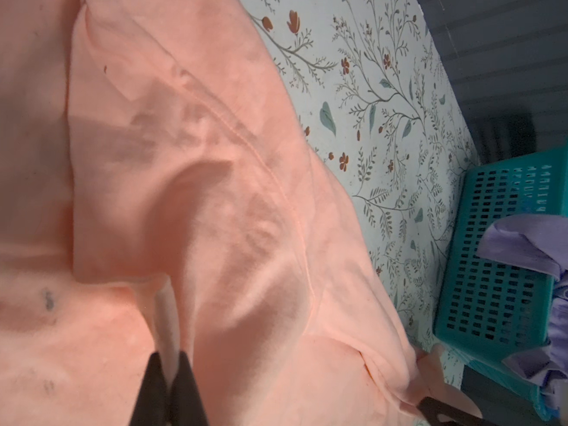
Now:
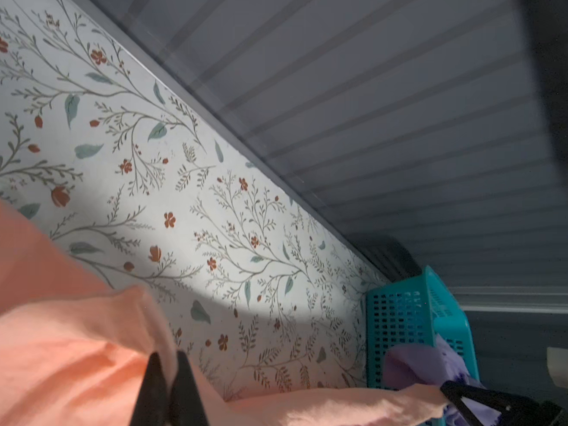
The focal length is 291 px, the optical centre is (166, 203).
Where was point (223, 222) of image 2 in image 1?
[362, 20]
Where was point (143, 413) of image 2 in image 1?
on the gripper
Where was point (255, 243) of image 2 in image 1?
[387, 64]
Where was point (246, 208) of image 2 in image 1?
[385, 14]
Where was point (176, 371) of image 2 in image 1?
on the gripper
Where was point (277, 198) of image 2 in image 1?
[415, 18]
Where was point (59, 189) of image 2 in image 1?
out of view
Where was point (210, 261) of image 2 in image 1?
[344, 62]
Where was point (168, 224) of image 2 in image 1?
out of view
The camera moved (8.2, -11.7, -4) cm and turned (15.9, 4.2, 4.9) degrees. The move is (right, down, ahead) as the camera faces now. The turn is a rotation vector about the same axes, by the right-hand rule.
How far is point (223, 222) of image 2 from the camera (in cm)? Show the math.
In image 1: (362, 20)
Lens distortion: small, but non-square pixels can throw off triangulation
Depth ≈ 36.6 cm
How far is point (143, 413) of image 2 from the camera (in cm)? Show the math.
In image 1: it moves with the camera, so can't triangulate
Depth ≈ 6.8 cm
